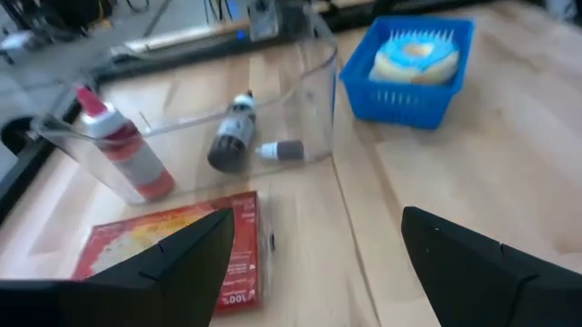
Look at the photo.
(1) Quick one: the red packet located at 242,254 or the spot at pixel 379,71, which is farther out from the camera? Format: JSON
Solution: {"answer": "spot at pixel 379,71"}
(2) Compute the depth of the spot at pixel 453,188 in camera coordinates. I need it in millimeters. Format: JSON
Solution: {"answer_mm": 252}
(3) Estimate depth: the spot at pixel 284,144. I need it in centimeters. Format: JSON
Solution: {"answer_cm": 28.0}
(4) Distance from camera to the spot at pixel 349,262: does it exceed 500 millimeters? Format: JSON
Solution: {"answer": false}
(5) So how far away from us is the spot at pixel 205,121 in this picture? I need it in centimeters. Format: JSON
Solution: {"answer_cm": 24.0}
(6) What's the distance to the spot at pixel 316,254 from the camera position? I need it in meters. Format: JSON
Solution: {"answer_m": 0.231}
